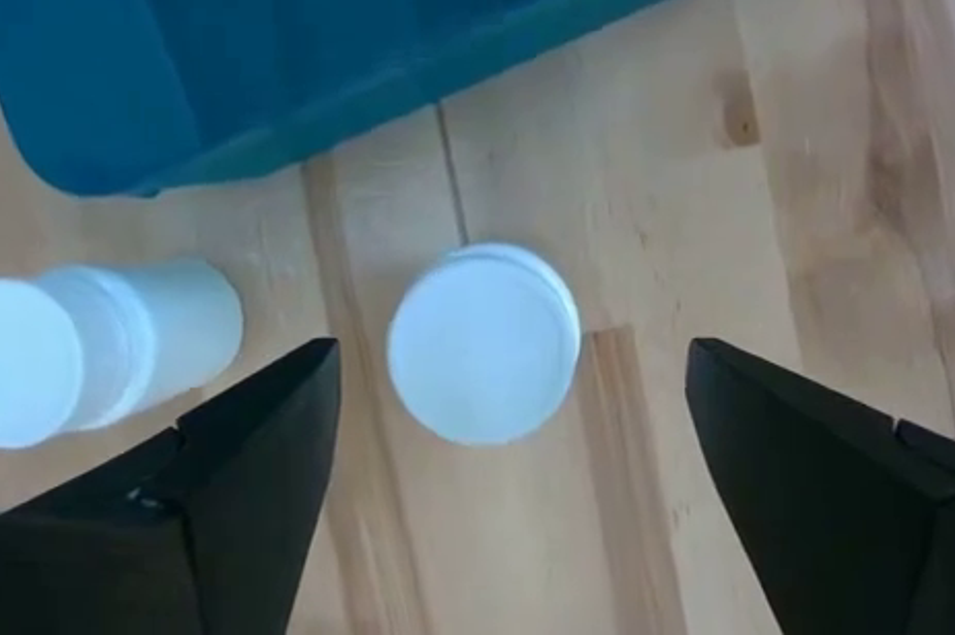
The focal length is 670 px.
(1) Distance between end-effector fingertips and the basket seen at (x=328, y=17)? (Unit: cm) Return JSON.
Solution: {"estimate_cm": 13.7}
